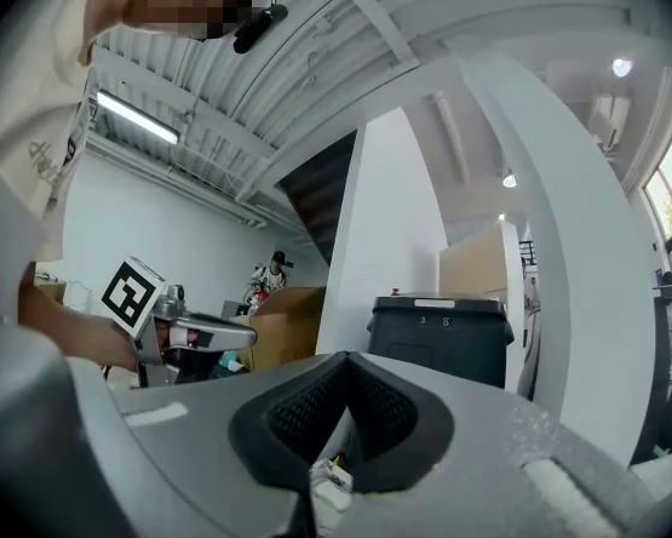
nearest pick (the spot at pixel [289, 295], the spot at pixel [507, 263])	The spot at pixel [289, 295].
which nearer the spot at pixel [351, 179] or the spot at pixel [429, 305]	The spot at pixel [429, 305].
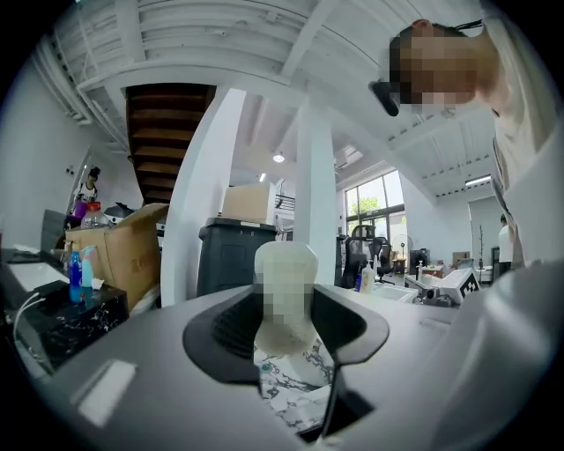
nearest pick (the spot at pixel [297, 188], the spot at pixel [203, 280])	The spot at pixel [203, 280].
which nearer the spot at pixel [195, 164] or the spot at pixel [389, 163]	The spot at pixel [195, 164].
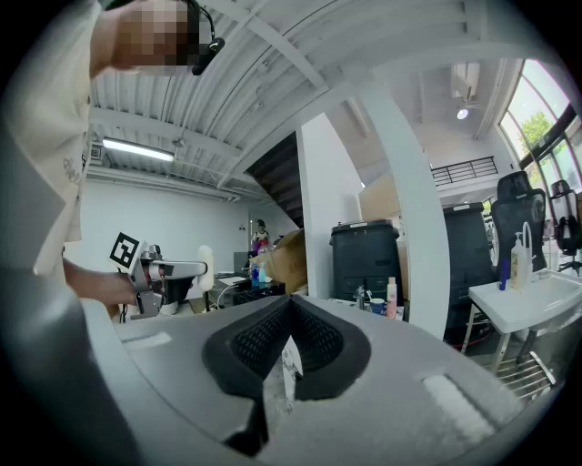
nearest pick (the spot at pixel [185, 254], the spot at pixel [324, 232])	The spot at pixel [324, 232].
which nearer the spot at pixel [194, 318] or the spot at pixel [212, 197]	The spot at pixel [194, 318].
